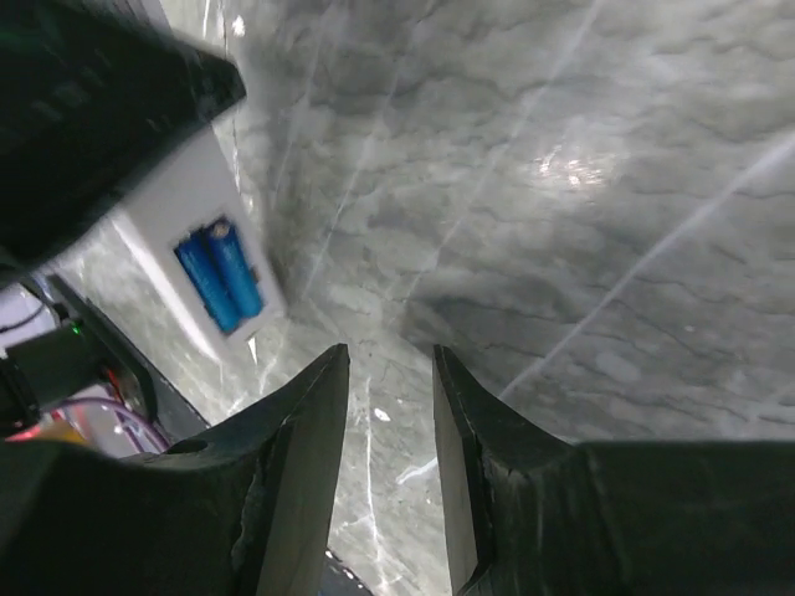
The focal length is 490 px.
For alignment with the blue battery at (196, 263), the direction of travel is left.
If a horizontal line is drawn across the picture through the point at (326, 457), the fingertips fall above it.
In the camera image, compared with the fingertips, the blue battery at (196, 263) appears higher.
